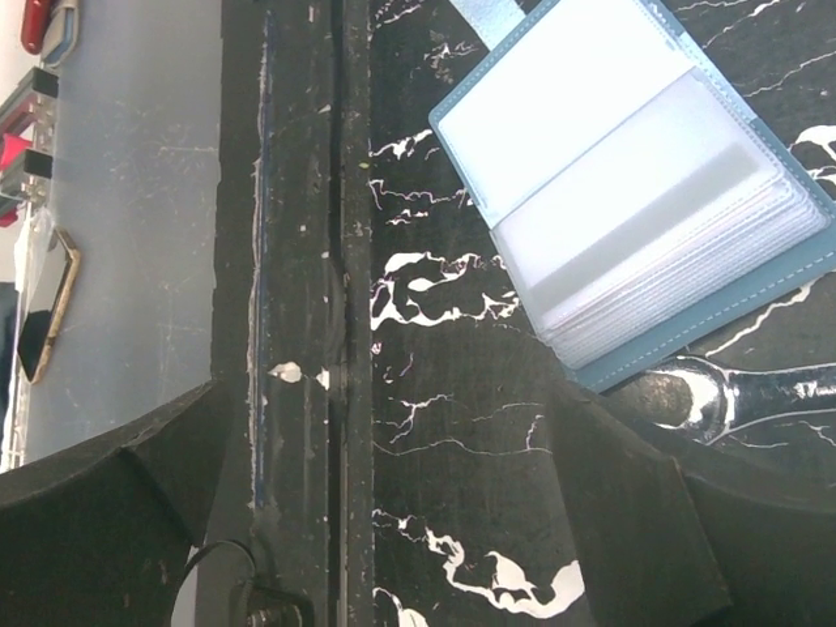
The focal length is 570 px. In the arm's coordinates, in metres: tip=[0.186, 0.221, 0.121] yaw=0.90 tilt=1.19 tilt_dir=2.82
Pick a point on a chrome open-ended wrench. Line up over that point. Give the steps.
Chrome open-ended wrench: at (738, 397)
Where the gripper would land: (559, 403)
Gap right in the image: about 0.065 m
Gap up in the image: about 0.000 m
Image right, in the arm's axes = (cos(yaw), sin(yaw)) = (cos(0.90), sin(0.90)) = (0.622, 0.783)
Image up, in the arm's axes = (-sin(yaw), cos(yaw)) = (-0.783, 0.622)
Move = gap right * image right + gap up * image up = 0.065 * (0.622, 0.783) + 0.000 * (-0.783, 0.622) = (0.040, 0.051) m
New position = tip + move = (0.186, 0.221) + (0.040, 0.051) = (0.226, 0.272) m
Length of the move = sqrt(0.040^2 + 0.051^2) = 0.065 m
Lined up before the move (within 0.02 m)? 0.065 >= 0.02, so no
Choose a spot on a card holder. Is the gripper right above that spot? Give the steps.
Card holder: at (661, 218)
Where the gripper would land: (559, 403)
Gap right in the image: about 0.051 m
Gap up in the image: about 0.061 m
Image right, in the arm's axes = (cos(yaw), sin(yaw)) = (cos(0.90), sin(0.90)) = (0.622, 0.783)
Image up, in the arm's axes = (-sin(yaw), cos(yaw)) = (-0.783, 0.622)
Move = gap right * image right + gap up * image up = 0.051 * (0.622, 0.783) + 0.061 * (-0.783, 0.622) = (-0.016, 0.078) m
New position = tip + move = (0.186, 0.221) + (-0.016, 0.078) = (0.170, 0.299) m
Length of the move = sqrt((-0.016)^2 + 0.078^2) = 0.080 m
Lined up (within 0.02 m)? 0.080 >= 0.02, so no
